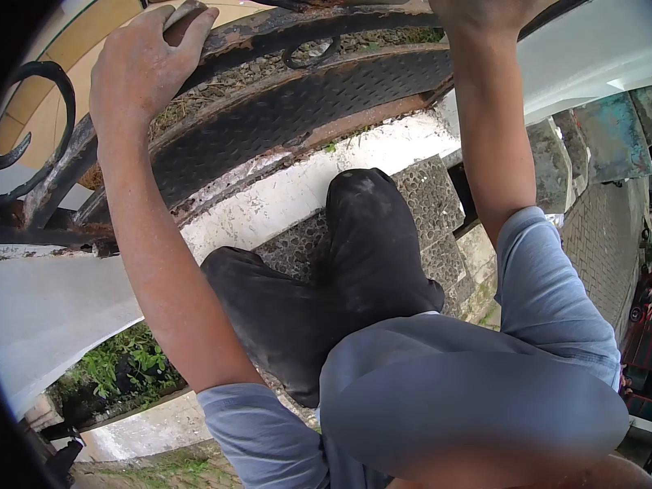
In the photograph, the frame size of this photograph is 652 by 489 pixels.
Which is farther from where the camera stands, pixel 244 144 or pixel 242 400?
pixel 244 144

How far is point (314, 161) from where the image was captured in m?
0.589

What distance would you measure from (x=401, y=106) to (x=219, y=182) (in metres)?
0.506

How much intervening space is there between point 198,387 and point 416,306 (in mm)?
440

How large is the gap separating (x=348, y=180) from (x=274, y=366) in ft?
1.289

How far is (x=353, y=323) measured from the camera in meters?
0.456

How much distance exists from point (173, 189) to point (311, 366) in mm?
403

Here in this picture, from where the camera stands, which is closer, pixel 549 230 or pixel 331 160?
pixel 549 230

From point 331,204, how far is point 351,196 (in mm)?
52

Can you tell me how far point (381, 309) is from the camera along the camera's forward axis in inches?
18.49

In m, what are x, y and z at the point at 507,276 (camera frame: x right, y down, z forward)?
(0.197, 0.036, 0.220)

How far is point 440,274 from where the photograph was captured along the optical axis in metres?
0.909

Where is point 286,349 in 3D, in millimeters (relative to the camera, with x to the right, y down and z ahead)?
(-77, 191, 429)

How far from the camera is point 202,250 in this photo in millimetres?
543

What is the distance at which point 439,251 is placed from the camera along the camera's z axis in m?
0.905

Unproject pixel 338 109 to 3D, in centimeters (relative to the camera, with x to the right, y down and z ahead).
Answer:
(1.7, -25.8, 42.8)

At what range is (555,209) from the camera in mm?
1343

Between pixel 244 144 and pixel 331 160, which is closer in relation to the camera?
pixel 244 144

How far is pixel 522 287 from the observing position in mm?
196

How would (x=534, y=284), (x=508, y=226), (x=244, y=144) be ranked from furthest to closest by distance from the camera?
(x=244, y=144) > (x=508, y=226) > (x=534, y=284)

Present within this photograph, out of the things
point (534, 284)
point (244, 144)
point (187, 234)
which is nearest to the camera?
point (534, 284)

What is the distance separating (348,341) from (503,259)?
0.293 m

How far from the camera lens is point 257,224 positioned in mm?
564
